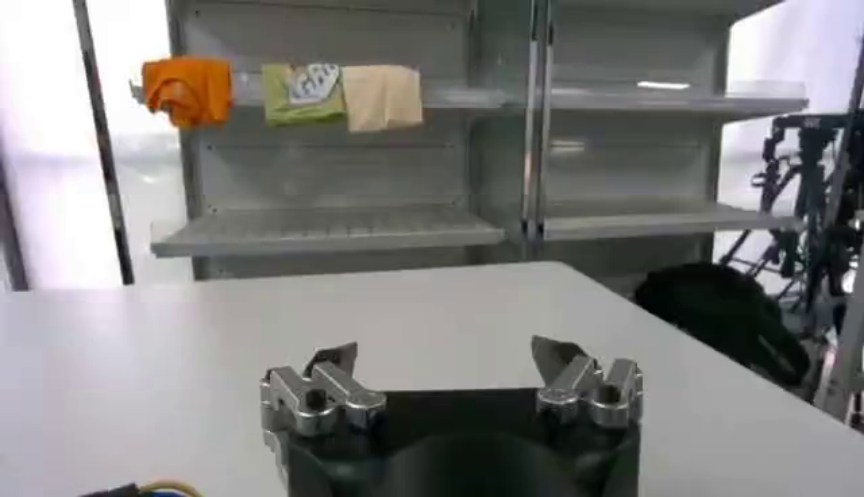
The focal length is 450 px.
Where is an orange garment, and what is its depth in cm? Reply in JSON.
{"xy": [186, 81], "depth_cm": 101.3}
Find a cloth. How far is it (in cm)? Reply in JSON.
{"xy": [382, 87], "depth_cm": 110.6}
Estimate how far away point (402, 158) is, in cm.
151.8
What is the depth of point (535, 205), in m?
1.14
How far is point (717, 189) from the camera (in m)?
1.75
